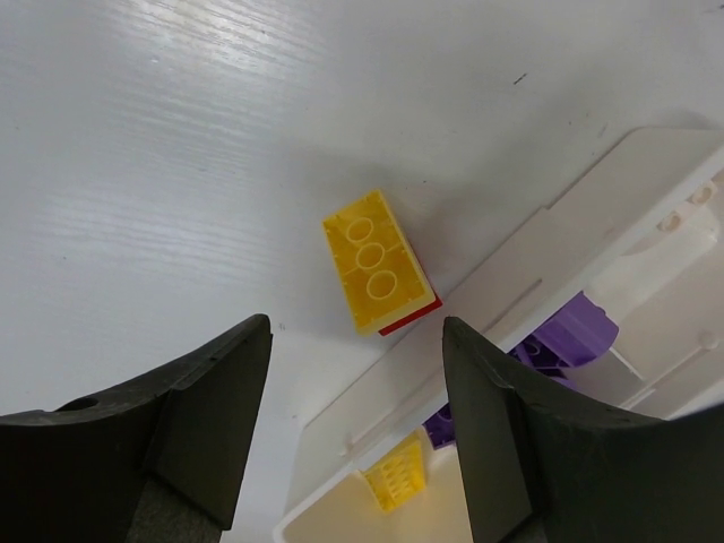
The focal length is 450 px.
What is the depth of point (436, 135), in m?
0.19
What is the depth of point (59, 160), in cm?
18.6
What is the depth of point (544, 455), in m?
0.06
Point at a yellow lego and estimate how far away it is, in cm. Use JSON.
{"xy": [386, 285], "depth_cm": 17.3}
